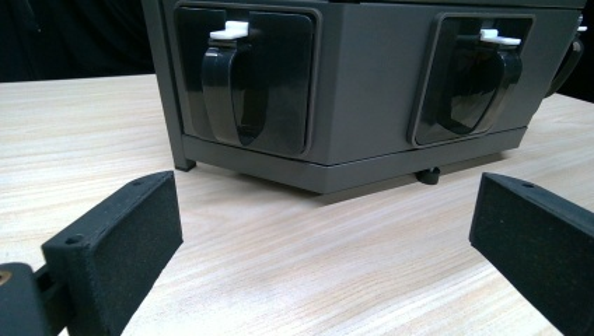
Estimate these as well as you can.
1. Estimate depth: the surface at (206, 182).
0.209 meters.
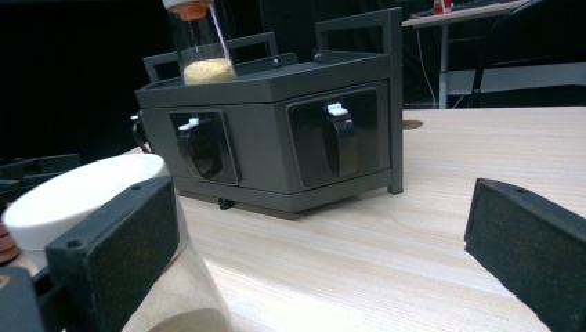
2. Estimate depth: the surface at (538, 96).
1.105 meters.
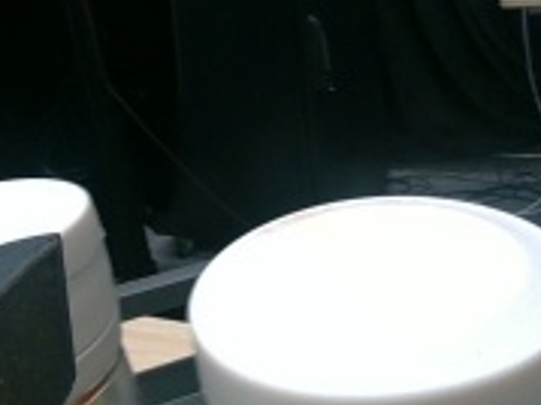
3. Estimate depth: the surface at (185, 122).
1.788 meters.
